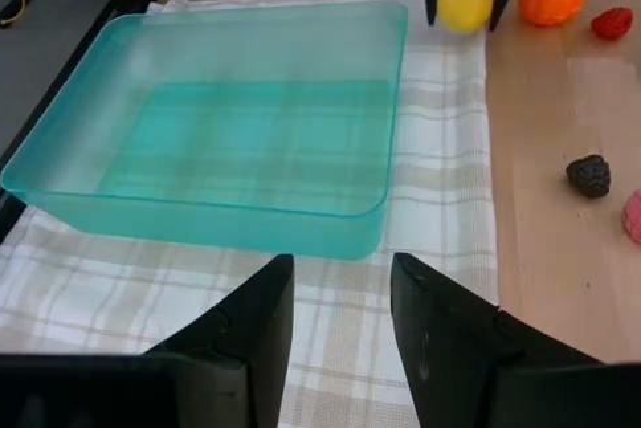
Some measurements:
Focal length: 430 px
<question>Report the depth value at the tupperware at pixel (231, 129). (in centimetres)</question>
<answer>about 36.0 cm</answer>
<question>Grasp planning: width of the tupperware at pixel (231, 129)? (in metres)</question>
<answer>about 0.258 m</answer>
